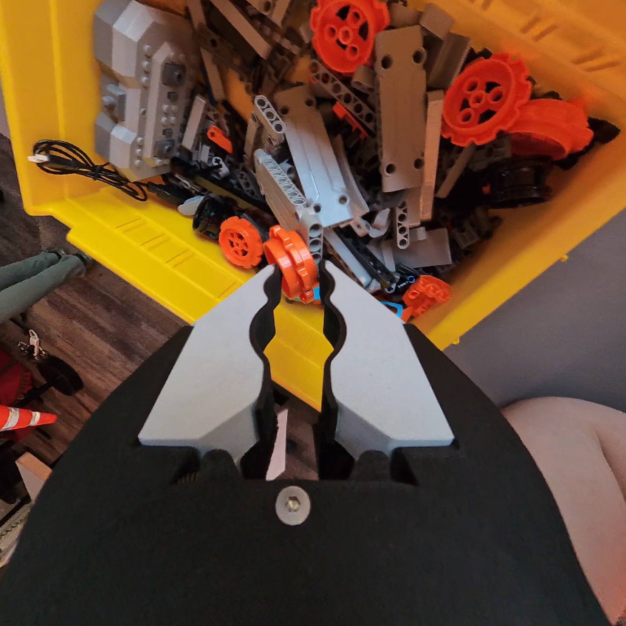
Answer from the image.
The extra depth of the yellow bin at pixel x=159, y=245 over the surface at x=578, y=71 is 0.108 m.
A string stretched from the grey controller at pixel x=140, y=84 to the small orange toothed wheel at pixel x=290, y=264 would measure 0.151 m.
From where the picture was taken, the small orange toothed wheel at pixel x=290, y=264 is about 0.132 m away.
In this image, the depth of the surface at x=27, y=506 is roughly 4.368 m.
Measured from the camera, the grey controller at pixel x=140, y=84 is 0.167 m away.
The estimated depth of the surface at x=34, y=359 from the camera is 2.402 m.
